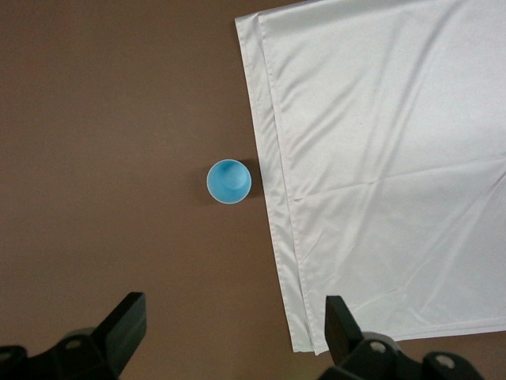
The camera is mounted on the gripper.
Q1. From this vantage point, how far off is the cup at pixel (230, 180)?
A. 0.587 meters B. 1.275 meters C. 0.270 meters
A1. A

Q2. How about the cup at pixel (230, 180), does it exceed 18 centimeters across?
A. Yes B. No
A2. B

